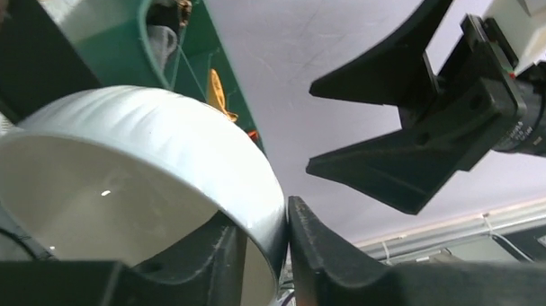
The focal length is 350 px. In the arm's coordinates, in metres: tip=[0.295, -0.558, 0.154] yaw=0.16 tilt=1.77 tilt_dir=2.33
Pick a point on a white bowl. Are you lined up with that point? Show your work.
White bowl: at (113, 170)
Spot straight below the gripper: (102, 256)
Gap right in the image ≈ -0.033 m (measured parallel to the ground, though from here the point appears right of the landing spot)
Gap up in the image ≈ 0.010 m
Image right, in the arm's axes = (cos(yaw), sin(yaw)) = (cos(0.16), sin(0.16)) = (0.987, 0.159)
Image up, in the arm's axes = (-sin(yaw), cos(yaw)) = (-0.159, 0.987)
Move = gap right · image right + gap up · image up = -0.033 · (0.987, 0.159) + 0.010 · (-0.159, 0.987) = (-0.034, 0.005) m
Target = tip + move = (0.295, -0.558) + (-0.034, 0.005) = (0.261, -0.553) m
Length of the move = √((-0.034)² + 0.005²) = 0.034 m
Lined up (within 0.02 m)? 0.034 ≥ 0.02, so no
